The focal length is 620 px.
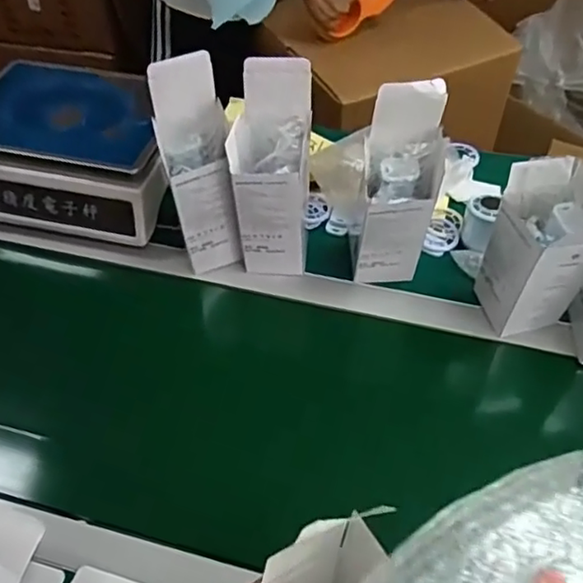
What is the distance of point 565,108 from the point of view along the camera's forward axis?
5.560 feet

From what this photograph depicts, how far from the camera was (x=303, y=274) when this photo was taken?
0.756 m

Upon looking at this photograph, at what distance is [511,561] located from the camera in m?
0.297

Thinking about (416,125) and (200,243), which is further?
(200,243)

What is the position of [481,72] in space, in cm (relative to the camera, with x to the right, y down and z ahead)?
(35.3, -40.9, 114.6)

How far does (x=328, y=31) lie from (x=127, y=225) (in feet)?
1.908

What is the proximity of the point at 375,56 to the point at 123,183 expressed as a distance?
28.62 inches

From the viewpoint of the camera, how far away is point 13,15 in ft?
4.709

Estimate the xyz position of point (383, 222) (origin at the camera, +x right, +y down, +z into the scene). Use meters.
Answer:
(0.095, -0.071, 0.638)

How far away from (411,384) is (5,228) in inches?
24.07

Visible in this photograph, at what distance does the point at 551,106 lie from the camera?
1701 mm

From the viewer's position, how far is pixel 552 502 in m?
0.314

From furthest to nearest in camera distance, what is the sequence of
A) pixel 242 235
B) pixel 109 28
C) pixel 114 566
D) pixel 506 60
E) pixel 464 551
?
pixel 109 28, pixel 506 60, pixel 242 235, pixel 114 566, pixel 464 551

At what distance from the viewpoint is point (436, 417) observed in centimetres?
80.8

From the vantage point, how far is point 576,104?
70.13 inches

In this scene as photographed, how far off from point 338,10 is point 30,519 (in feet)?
2.925

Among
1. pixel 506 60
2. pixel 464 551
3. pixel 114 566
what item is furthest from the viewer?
pixel 506 60

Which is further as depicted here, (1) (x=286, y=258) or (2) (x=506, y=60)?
(2) (x=506, y=60)

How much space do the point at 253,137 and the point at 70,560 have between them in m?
0.452

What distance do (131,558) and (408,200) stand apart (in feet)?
1.470

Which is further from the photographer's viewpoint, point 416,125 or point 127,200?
point 127,200

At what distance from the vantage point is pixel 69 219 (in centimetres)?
77.6

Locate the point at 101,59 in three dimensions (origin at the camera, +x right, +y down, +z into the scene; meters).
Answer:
(-0.483, -0.590, 1.566)
